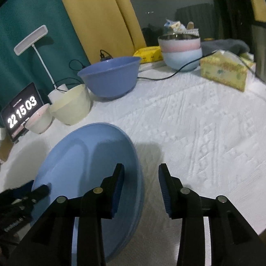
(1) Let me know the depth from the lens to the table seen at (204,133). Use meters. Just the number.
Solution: 0.15
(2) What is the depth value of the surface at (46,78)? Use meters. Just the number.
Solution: 0.42
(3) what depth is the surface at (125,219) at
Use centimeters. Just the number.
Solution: 9
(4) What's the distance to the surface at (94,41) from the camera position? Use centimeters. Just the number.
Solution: 37
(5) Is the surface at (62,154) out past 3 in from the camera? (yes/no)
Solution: Yes
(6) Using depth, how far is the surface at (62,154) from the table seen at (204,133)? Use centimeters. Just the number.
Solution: 22
